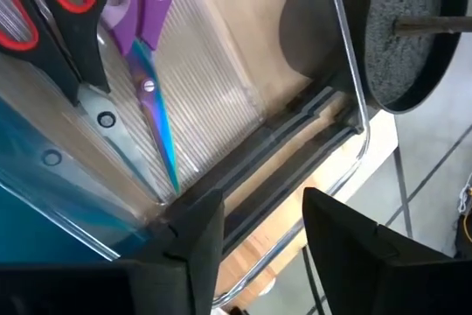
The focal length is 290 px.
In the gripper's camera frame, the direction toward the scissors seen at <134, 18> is up.
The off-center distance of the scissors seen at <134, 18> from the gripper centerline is 78 millimetres left.
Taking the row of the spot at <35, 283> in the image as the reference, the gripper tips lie above it.
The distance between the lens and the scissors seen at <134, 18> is 175 millimetres.
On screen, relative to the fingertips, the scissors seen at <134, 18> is higher.
